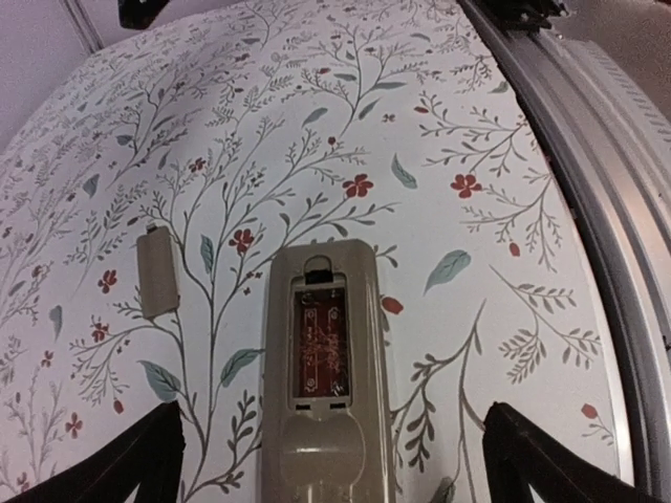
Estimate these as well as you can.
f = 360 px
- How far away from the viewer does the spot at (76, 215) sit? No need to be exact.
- The camera is 24cm from the spot at (76, 215).
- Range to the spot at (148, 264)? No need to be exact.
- 19cm.
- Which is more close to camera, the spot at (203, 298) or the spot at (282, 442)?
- Looks like the spot at (282, 442).
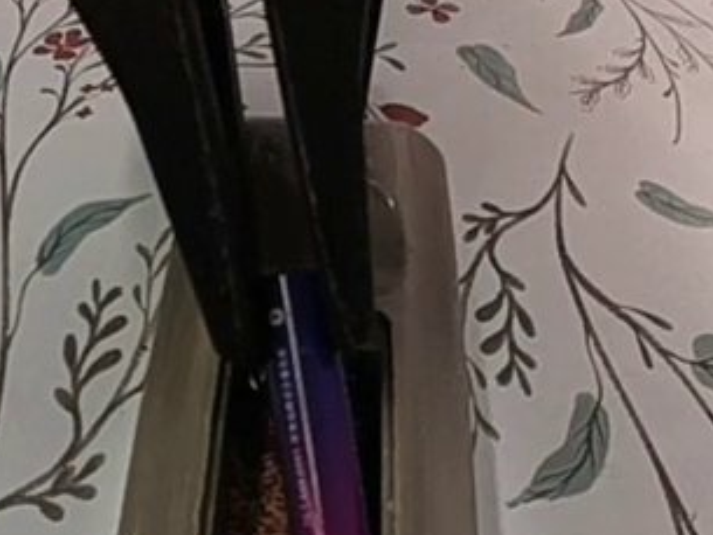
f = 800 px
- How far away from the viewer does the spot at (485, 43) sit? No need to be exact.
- The camera is 21cm from the spot at (485, 43).
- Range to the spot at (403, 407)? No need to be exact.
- 11cm.
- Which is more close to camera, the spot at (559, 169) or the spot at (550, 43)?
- Looks like the spot at (559, 169).
